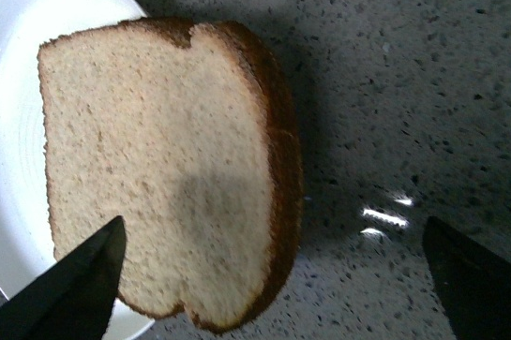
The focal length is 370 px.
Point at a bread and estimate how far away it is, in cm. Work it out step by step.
Location: (171, 128)
Edge pixels: (162, 18), (183, 310)
Size in the image = sqrt((183 - 162)^2 + (310 - 18)^2) = 293 px
True size: about 9.4 cm
Distance = focal length * true size / size in the image = 370 * 9.4 / 293 = 11.9 cm
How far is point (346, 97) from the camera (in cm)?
12.4
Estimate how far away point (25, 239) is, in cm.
22.3
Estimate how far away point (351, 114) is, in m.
0.12
